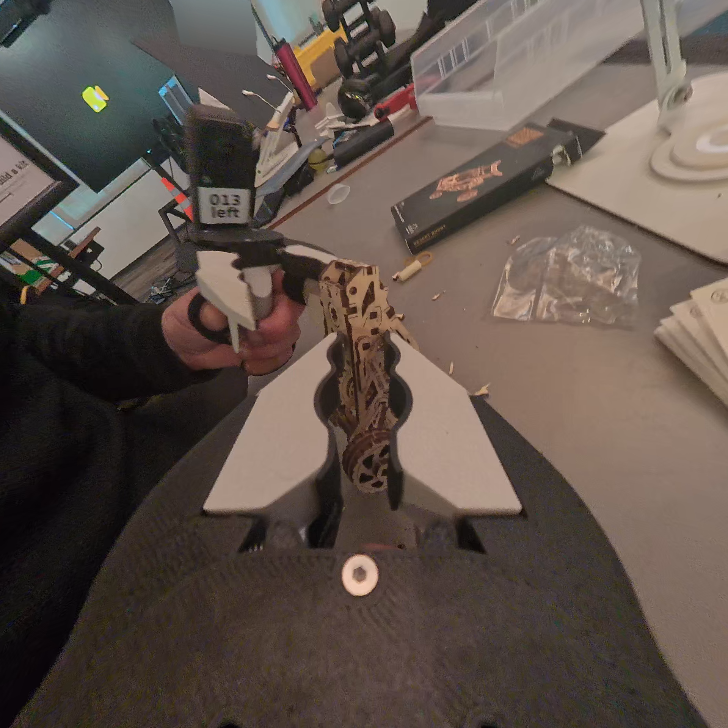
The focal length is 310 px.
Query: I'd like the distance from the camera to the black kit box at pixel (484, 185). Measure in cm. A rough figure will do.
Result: around 32cm
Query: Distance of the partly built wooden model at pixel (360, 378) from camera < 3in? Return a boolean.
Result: false
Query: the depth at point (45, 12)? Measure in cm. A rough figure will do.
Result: around 227cm
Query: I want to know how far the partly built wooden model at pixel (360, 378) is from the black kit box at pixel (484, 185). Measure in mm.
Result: around 291mm
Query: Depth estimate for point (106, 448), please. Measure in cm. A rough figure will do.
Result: around 24cm
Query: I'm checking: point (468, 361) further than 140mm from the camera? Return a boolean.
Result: true
